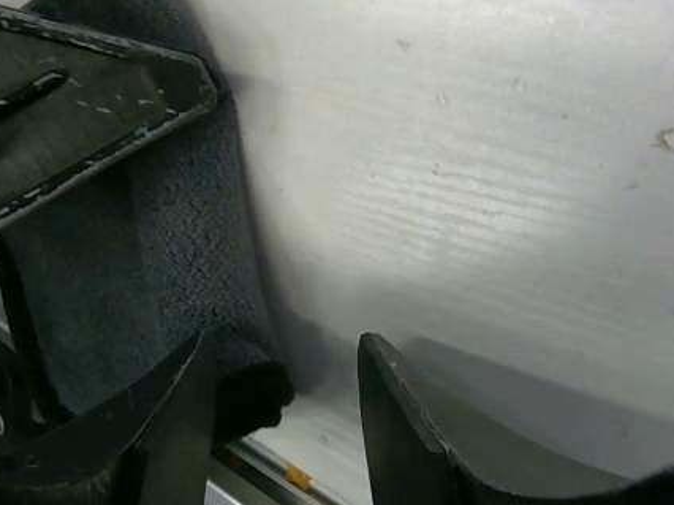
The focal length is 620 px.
viewer distance to point <649, 407>	124mm
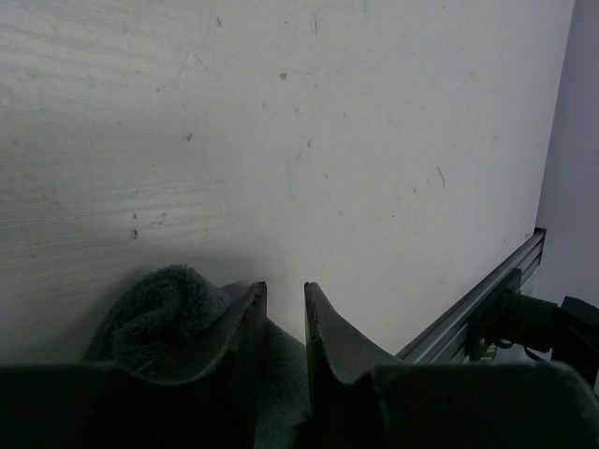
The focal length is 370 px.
viewer distance to point <258, 197>	148mm
